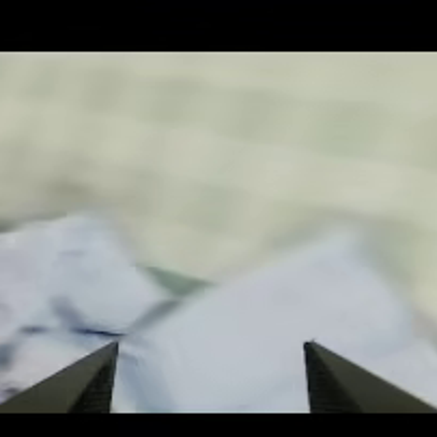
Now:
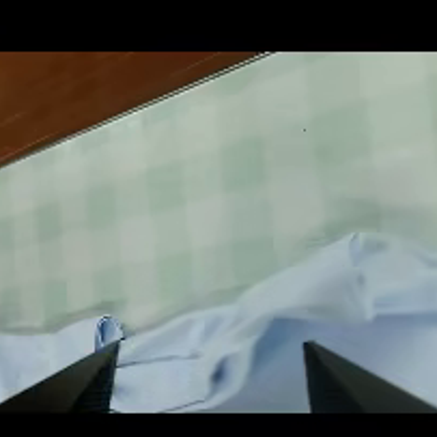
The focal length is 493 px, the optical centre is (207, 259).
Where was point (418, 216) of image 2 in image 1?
out of view
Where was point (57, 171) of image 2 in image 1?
out of view
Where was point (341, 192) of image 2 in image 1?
out of view
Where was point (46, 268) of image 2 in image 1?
out of view
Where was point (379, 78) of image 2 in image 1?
out of view
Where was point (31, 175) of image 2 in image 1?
out of view
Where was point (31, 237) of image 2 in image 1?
out of view
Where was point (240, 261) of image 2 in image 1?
out of view
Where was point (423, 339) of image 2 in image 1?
out of view
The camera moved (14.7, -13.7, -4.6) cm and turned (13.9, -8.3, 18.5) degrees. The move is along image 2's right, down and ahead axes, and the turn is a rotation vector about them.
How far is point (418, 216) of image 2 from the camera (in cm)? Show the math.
Same point in image 1: out of view, so can't triangulate
Depth by eye ≈ 32.1 cm
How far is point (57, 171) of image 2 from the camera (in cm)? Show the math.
Same point in image 1: out of view, so can't triangulate
Depth by eye ≈ 51.9 cm
